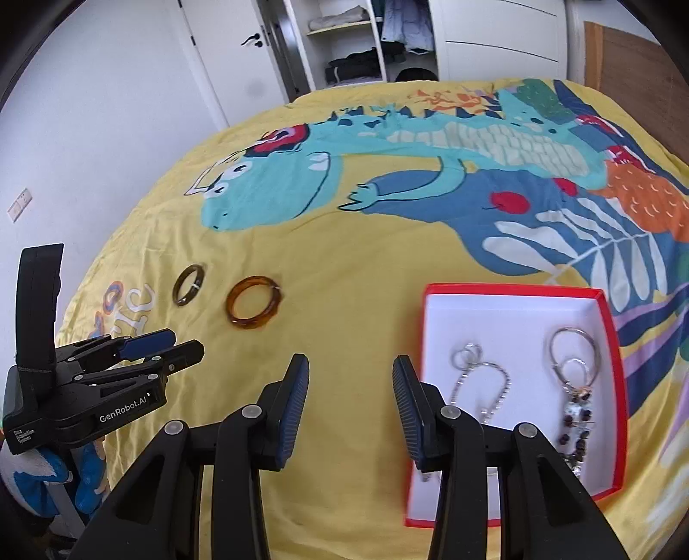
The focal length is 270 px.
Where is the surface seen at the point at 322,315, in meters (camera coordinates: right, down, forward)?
(-0.031, 0.024, 0.286)

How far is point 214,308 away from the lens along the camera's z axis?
32.3 centimetres

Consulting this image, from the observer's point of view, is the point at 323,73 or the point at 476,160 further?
the point at 323,73

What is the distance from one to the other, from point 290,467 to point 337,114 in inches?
30.95

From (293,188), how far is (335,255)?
0.204 meters

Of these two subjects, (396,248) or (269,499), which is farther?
(396,248)

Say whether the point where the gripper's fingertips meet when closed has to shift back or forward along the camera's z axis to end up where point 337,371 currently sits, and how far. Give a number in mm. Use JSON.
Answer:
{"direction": "forward", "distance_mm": 117}

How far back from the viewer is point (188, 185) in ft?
2.015

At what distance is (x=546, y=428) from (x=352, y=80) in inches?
64.52

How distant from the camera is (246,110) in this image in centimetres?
156.8

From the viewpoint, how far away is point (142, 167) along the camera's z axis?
1217 mm

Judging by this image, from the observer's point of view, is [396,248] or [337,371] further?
[396,248]

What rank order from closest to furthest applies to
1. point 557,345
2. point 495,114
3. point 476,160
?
point 557,345 < point 476,160 < point 495,114

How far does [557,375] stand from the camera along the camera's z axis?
0.188 meters

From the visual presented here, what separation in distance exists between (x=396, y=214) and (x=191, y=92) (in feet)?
7.603

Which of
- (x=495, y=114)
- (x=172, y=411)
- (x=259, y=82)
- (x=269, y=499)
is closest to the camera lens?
(x=269, y=499)

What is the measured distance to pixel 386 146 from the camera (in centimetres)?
46.2

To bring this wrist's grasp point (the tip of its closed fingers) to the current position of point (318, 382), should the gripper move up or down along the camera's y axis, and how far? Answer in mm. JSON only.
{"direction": "down", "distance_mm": 48}

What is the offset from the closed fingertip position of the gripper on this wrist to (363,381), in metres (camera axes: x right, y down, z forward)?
(0.011, 0.043, 0.104)

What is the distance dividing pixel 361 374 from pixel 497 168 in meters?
0.395

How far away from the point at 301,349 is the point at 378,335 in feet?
0.270

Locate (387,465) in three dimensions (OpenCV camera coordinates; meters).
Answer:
(0.031, 0.143, 0.187)

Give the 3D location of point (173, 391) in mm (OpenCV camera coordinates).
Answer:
(-222, 122, 263)

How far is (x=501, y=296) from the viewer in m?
0.224

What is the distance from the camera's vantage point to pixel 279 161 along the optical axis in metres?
0.532

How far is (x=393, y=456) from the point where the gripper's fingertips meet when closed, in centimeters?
12.1

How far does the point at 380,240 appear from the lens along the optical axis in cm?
32.2
